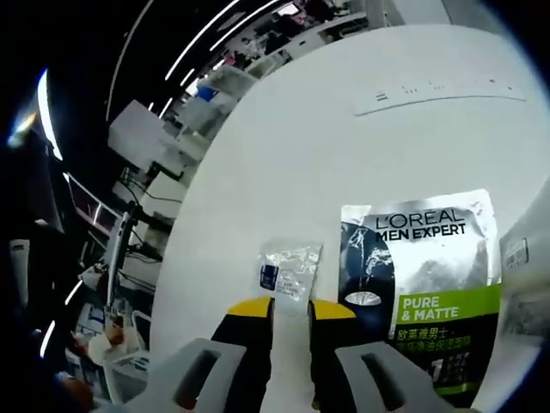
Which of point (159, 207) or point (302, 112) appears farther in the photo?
point (159, 207)

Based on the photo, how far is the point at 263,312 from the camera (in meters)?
0.084

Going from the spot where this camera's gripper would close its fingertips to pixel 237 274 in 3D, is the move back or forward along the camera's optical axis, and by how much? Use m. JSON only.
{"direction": "forward", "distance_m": 0.057}

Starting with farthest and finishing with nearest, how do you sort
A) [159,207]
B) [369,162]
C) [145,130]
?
[145,130] → [159,207] → [369,162]

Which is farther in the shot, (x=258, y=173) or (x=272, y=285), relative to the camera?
(x=258, y=173)

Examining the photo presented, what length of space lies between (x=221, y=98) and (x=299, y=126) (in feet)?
7.557

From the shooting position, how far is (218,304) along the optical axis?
0.597 ft

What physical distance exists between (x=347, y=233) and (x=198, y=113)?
8.546 feet

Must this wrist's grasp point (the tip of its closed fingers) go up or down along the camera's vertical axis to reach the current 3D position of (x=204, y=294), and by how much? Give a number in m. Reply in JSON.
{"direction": "down", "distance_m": 0.049}

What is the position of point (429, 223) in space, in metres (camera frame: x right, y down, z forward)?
(0.094, 0.005, 0.093)

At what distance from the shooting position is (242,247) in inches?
7.83

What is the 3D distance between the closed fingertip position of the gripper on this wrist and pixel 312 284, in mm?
10

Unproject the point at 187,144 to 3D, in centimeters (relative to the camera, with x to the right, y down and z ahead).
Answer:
(-170.1, -122.7, 261.4)

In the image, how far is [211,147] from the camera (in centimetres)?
49.4

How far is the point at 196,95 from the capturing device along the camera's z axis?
1.889 m

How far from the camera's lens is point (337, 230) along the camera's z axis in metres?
0.140

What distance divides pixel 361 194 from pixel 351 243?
1.76 inches

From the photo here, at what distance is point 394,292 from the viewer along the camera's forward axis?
0.294 ft

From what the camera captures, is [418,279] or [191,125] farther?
[191,125]

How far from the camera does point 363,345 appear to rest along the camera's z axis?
0.056m

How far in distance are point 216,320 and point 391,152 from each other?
251 mm

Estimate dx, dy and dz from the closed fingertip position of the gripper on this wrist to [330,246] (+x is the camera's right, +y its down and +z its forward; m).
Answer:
(0.023, -0.031, 0.010)

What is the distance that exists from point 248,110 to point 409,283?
54.0 centimetres

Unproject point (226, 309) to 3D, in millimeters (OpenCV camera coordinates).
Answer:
(-66, 102, 172)

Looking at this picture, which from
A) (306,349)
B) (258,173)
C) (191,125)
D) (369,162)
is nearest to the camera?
(306,349)

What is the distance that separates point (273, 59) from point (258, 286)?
2305mm

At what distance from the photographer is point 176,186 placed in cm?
164.3
